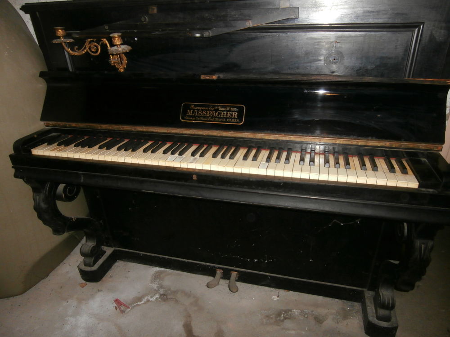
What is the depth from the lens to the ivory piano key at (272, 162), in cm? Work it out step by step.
Edge pixels: (272, 149), (270, 175)
Real size across the view ~ 7.9 cm
Size in the image = sqrt((272 - 270)**2 + (175 - 149)**2) = 26 px
Focal length ~ 310 px
Distance from the camera = focal length * real size / size in the image = 310 * 7.9 / 26 = 94.2 cm
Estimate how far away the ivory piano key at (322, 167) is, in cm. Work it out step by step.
Edge pixels: (323, 154), (322, 180)
Real size across the view ~ 7.4 cm
Size in the image = sqrt((323 - 322)**2 + (180 - 154)**2) = 26 px
Distance from the camera = focal length * real size / size in the image = 310 * 7.4 / 26 = 88.2 cm
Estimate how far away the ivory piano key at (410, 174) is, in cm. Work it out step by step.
Edge pixels: (405, 159), (413, 188)
Real size across the view ~ 8.0 cm
Size in the image = sqrt((413 - 405)**2 + (188 - 159)**2) = 30 px
Distance from the camera = focal length * real size / size in the image = 310 * 8.0 / 30 = 82.7 cm
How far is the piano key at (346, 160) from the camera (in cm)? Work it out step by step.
Edge pixels: (345, 153), (347, 169)
Real size across the view ~ 4.7 cm
Size in the image = sqrt((347 - 345)**2 + (169 - 153)**2) = 16 px
Distance from the camera = focal length * real size / size in the image = 310 * 4.7 / 16 = 91.1 cm
